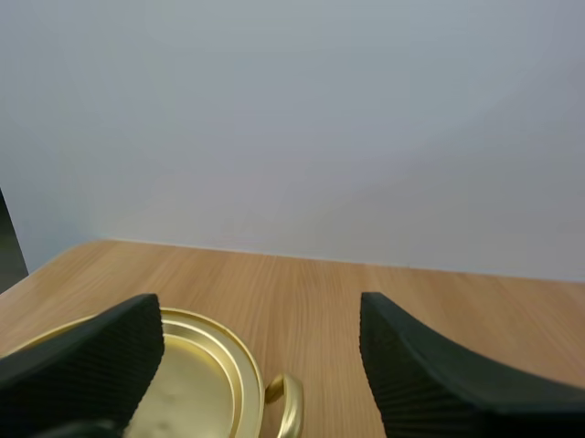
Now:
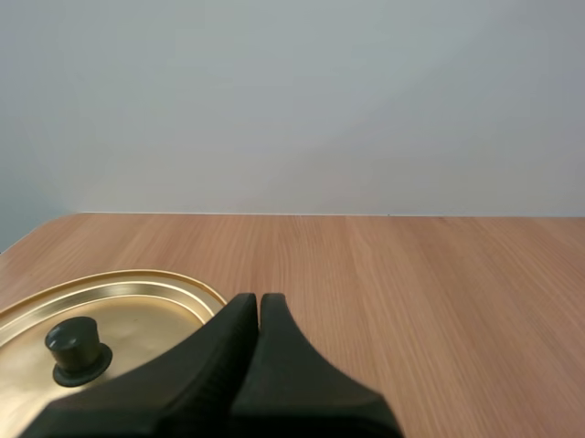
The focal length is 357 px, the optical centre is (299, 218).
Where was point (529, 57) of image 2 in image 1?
[557, 125]
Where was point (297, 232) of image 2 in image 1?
[316, 277]
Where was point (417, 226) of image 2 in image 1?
[437, 281]
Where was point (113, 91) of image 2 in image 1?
[154, 129]
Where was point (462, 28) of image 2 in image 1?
[491, 95]
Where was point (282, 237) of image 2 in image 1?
[302, 282]
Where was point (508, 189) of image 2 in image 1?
[532, 251]
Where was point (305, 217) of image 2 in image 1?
[325, 262]
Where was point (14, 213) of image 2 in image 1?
[46, 235]
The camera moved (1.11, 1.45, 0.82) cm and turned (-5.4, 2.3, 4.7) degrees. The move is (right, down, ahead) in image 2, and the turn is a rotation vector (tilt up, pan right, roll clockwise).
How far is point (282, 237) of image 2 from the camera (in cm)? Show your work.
Match in image 1: (302, 282)
Lens distortion: small
With the camera's turn undone = (302, 282) rotated by (5.4, -2.3, -4.7) degrees = (292, 248)
Disparity in y = 248 - 237 = 11 px
Pixels from centre = 248 - 218 = 30 px
Depth = (focal length * move down - pixels from centre * move ahead) / disparity = (357 * 1.45 - 30 * 0.82) / 11 = (517.65 - 24.6) / 11 = 493.05 / 11 = 44.8 cm
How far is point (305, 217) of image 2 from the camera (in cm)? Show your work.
Match in image 1: (325, 262)
Lens distortion: small
With the camera's turn undone = (325, 262) rotated by (5.4, -2.3, -4.7) degrees = (313, 226)
Disparity in y = 226 - 217 = 9 px, too small to triangulate
Depth by eye ≈ 50.1 cm
